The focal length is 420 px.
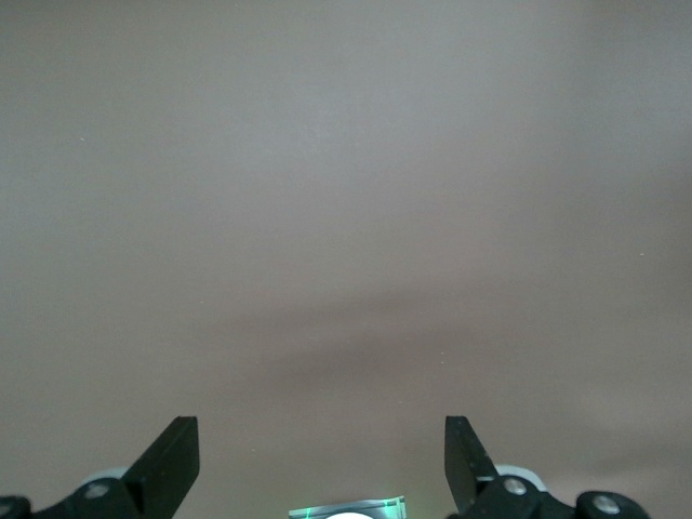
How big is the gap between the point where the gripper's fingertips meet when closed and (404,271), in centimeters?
48.4

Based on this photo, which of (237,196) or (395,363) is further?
(395,363)

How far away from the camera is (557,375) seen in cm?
66.8

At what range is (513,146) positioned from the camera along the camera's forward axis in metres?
0.608

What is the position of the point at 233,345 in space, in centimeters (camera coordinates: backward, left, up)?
(-65.0, 18.1, -12.6)

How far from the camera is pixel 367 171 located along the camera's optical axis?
611 mm

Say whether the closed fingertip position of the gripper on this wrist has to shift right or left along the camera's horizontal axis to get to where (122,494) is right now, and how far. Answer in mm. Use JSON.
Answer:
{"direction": "left", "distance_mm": 46}

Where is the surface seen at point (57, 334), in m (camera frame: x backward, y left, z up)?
(-0.642, 0.451, -0.109)

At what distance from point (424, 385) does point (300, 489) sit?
10.74 inches

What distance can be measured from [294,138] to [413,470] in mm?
562

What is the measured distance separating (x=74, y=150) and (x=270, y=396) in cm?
46.7

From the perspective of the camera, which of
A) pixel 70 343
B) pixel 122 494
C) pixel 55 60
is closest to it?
pixel 122 494

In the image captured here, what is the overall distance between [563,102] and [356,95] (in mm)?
299

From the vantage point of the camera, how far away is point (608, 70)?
593 mm

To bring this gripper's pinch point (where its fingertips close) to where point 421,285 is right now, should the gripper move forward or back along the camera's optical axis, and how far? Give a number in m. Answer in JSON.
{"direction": "forward", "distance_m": 0.476}

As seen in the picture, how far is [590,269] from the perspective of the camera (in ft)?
2.101

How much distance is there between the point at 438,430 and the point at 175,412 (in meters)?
0.425

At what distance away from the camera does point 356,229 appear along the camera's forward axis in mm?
624

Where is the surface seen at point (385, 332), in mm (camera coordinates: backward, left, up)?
(-651, -56, -106)

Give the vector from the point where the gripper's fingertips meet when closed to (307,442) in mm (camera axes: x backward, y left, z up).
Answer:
(-515, 58, -228)

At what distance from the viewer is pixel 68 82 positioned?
58.3 cm

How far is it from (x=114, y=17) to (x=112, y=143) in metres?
0.168

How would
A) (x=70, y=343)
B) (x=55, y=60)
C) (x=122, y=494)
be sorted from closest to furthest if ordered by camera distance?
(x=122, y=494) → (x=55, y=60) → (x=70, y=343)

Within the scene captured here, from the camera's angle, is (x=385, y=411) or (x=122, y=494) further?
(x=385, y=411)

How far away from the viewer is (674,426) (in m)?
0.686

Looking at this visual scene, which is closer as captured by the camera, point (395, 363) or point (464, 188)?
point (464, 188)

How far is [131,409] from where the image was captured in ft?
2.181
